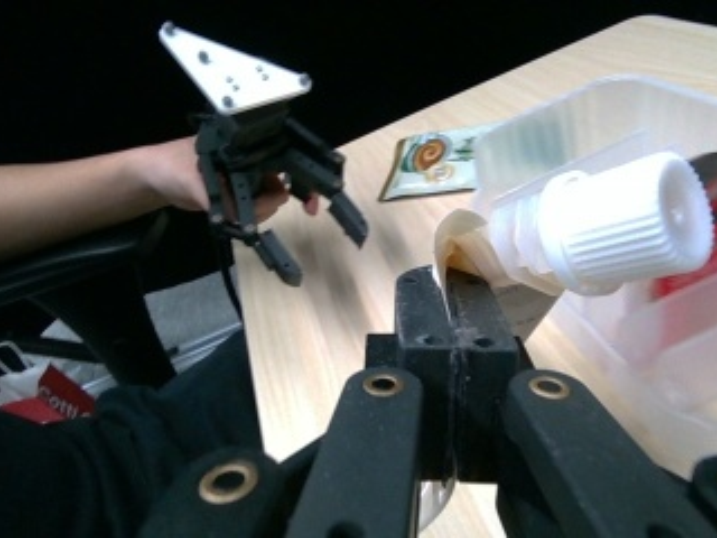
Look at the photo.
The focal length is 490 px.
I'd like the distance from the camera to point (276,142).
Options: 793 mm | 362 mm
362 mm
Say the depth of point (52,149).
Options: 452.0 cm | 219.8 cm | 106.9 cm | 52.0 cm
106.9 cm
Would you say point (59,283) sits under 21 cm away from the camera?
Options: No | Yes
No
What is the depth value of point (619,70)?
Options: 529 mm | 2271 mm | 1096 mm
529 mm
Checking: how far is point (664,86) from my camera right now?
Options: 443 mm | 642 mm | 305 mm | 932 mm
305 mm
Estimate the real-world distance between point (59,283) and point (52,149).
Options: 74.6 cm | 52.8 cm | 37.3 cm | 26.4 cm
74.6 cm
